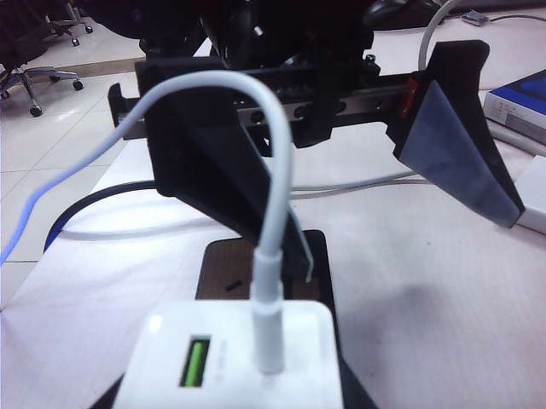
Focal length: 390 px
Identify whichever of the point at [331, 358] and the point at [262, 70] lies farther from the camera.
point at [262, 70]

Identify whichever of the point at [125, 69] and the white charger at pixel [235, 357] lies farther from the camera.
point at [125, 69]

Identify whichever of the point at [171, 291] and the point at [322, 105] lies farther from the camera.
point at [171, 291]

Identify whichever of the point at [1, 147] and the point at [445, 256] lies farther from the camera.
point at [1, 147]

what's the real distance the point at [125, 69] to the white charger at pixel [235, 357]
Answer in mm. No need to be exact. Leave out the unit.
3394

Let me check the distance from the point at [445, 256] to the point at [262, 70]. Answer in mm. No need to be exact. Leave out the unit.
159

